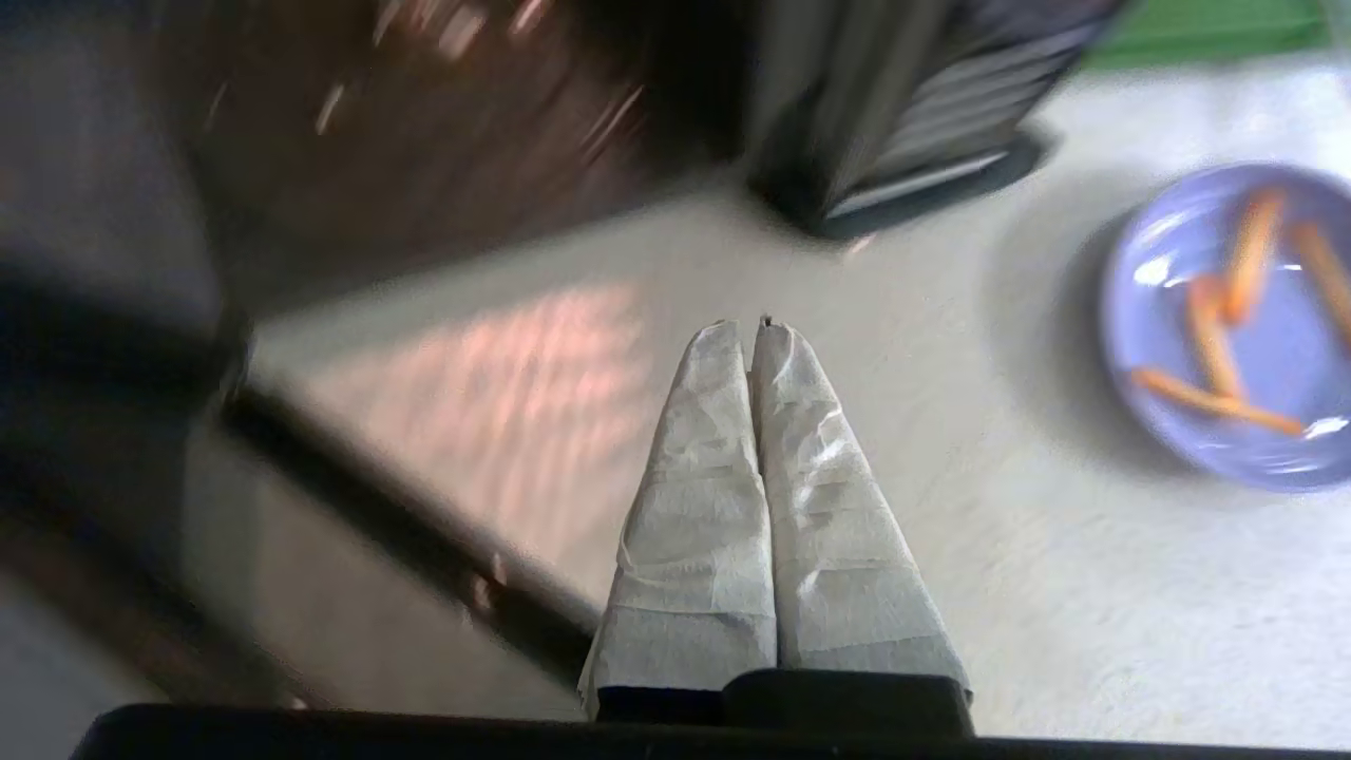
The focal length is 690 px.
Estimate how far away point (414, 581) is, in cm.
40.6
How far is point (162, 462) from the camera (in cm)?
41.3
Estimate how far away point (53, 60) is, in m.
0.37
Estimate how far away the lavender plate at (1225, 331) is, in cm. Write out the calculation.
Actual size ≈ 19.3 cm
Edge pixels: (1225, 167), (1225, 476)
Apparent size = 476 - 167 = 309 px
Depth = focal length · actual size / apparent size = 690 · 19.3 / 309 = 43.1 cm
